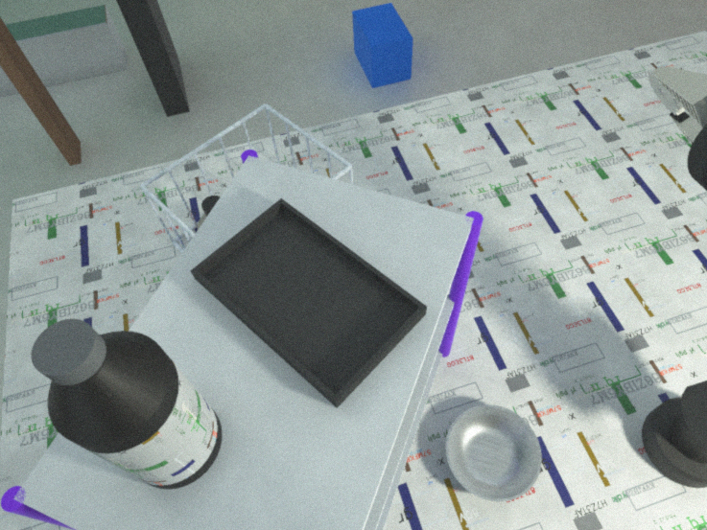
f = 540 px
<question>Give the 3D distance separating the bottle located at (x=127, y=403) and the tray located at (x=310, y=299). Give it in millimeters.</question>
<answer>202 mm</answer>
<question>Between the spot at (x=256, y=423) and the bowl located at (x=493, y=452), how far is it? Give it in millimeters.</question>
<answer>390 mm</answer>
<question>Camera-to-spot at (x=400, y=181) range? Give it in millimeters.</question>
<answer>946 mm</answer>
<question>Looking from the camera, how much further away is the tray located at (x=310, y=299) than the bottle located at (x=127, y=403)? Give it in millimeters.</question>
<answer>179 mm</answer>
<question>I wonder if the spot at (x=647, y=449) is further away from the camera than the spot at (x=660, y=141). Yes or no?</question>
<answer>no</answer>
<question>The spot at (x=347, y=372) is how far from the camera? Give it in millimeters.</question>
<answer>429 mm</answer>
